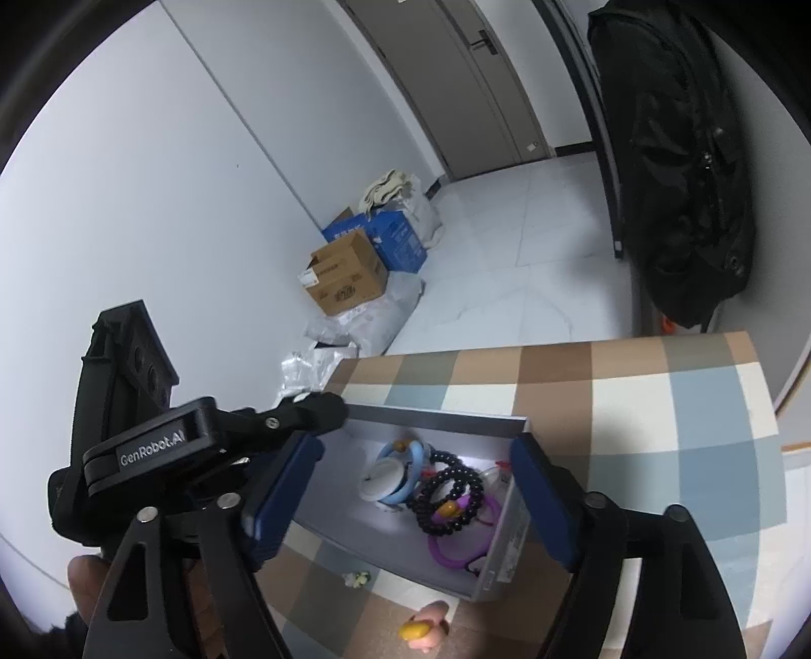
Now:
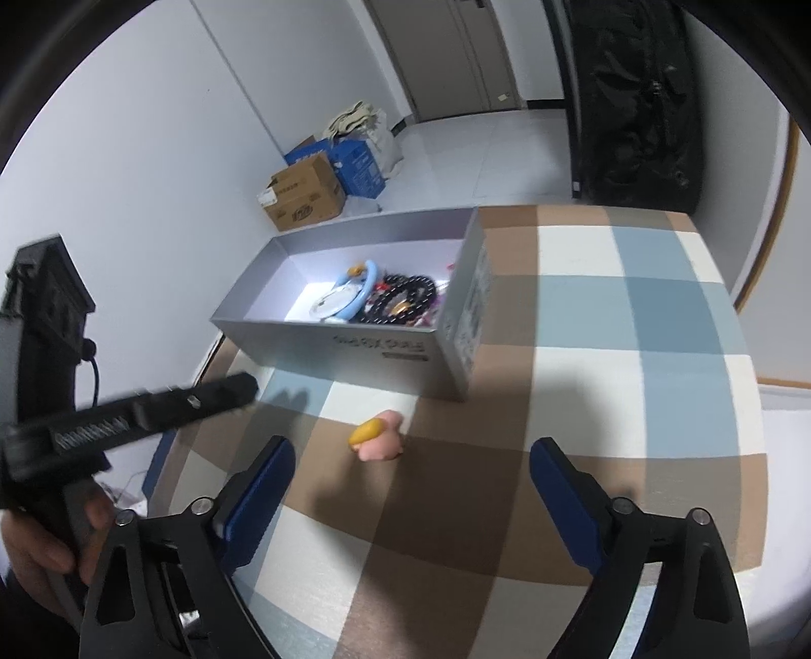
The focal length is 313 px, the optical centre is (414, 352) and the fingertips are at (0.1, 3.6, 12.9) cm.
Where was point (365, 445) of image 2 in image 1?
[413, 640]
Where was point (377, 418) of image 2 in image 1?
[424, 619]
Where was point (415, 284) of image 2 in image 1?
[462, 477]
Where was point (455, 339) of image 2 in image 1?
[498, 577]
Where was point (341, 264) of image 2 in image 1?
[387, 434]
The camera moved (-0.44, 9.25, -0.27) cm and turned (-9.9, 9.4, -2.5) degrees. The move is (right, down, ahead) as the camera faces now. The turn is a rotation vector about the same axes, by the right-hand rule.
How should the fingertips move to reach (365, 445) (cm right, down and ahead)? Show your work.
Same point in image 1: (413, 640)
Lens distortion: too large to triangulate
Depth by eye ≈ 14.5 cm
Right of the camera ≈ -2.3 cm
Down from the camera ≈ 4.5 cm
Offset = (right, down, depth) − fingertips = (-2.3, 4.5, 14.5) − (0.1, 3.6, 12.9) = (-2.4, 0.9, 1.6) cm
Would the fingertips close on that exact spot? maybe
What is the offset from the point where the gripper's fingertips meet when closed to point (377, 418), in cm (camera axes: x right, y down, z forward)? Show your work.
Same point in image 1: (424, 619)
Lens distortion: too large to triangulate
Depth by eye ≈ 14.7 cm
Right of the camera = (x − centre x) × depth / focal length = (377 − 414) × 14.7 / 313 = -1.7 cm
Down from the camera = (y − centre y) × depth / focal length = (418 − 352) × 14.7 / 313 = 3.1 cm
Offset = (right, down, depth) − fingertips = (-1.7, 3.1, 14.7) − (0.1, 3.6, 12.9) = (-1.8, -0.5, 1.8) cm
Would the fingertips close on that exact spot? no
